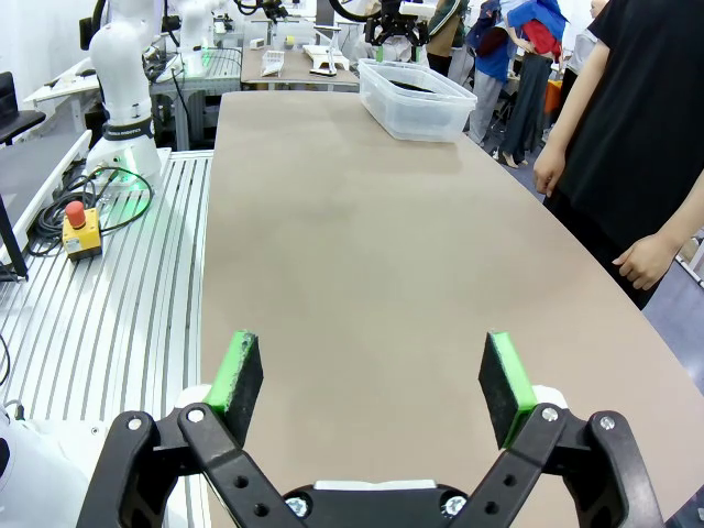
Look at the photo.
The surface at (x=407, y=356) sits 39.3cm from the camera.
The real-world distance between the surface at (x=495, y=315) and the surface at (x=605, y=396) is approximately 16.8cm.
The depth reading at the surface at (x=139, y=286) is 61.1cm.
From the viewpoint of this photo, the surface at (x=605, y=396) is 37.2cm away.
